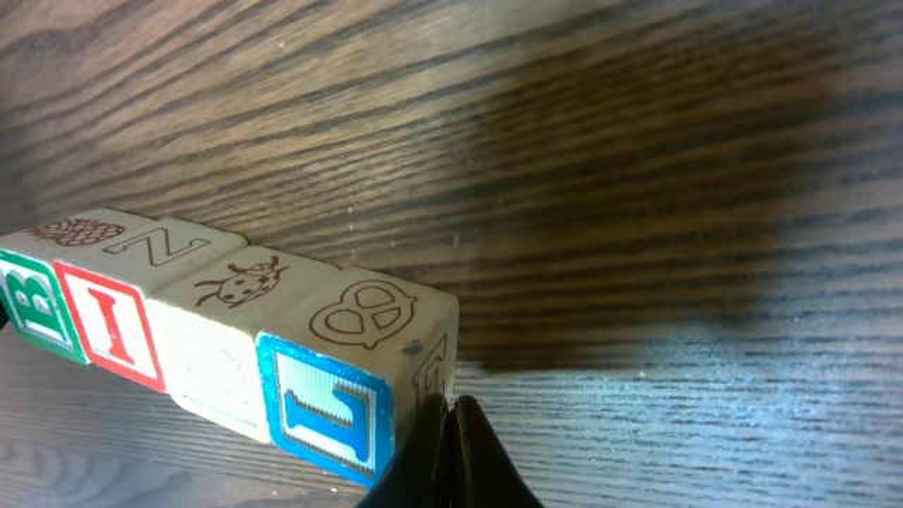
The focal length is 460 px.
**Question:** From fingertips to the green-edged block, what's the distance, in centimetres? Roughly is fine. Reply in plain English.
**Answer:** Measured from the fingertips, the green-edged block is 11 centimetres away.

**Question:** The green-faced wooden cube — how much sideways and how much up or down to line up, in centimetres? Roughly is fine. Reply in plain English.
**Answer:** Aligning the claw with the green-faced wooden cube in the gripper's own frame takes 10 centimetres left and 3 centimetres up.

**Question:** How far ahead along the tool axis is the green-faced wooden cube from the TCP, in centimetres? Roughly is fine. Reply in plain English.
**Answer:** Only counting the approach direction, the green-faced wooden cube is forward of the fingertip plane by 3 centimetres.

